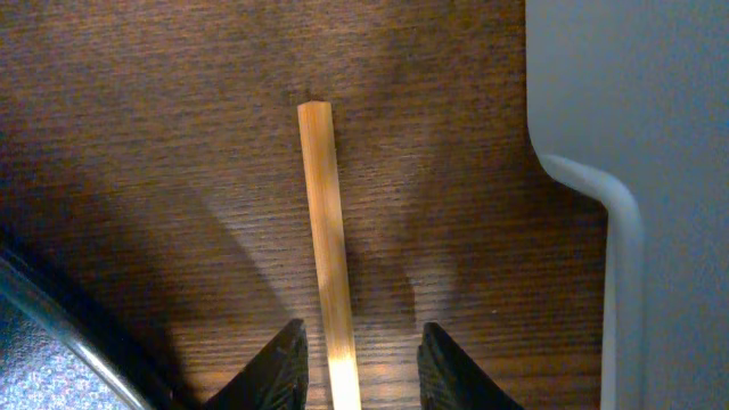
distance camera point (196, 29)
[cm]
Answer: Depth: 8.5 cm.
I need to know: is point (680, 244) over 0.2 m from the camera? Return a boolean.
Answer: false
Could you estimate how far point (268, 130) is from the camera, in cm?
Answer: That's 9.1 cm.
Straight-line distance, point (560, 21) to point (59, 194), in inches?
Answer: Roughly 5.1 in.
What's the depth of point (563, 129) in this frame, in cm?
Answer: 8.7 cm.
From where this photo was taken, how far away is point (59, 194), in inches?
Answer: It's roughly 3.7 in from the lens.
